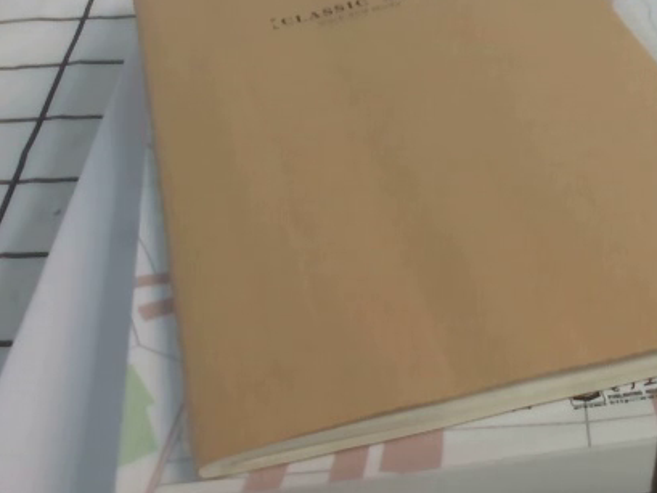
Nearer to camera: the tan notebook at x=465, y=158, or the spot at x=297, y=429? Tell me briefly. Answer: The spot at x=297, y=429.
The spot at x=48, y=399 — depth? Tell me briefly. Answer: Roughly 26.9 cm from the viewpoint.
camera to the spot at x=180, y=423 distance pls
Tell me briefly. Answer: Roughly 23.8 cm.
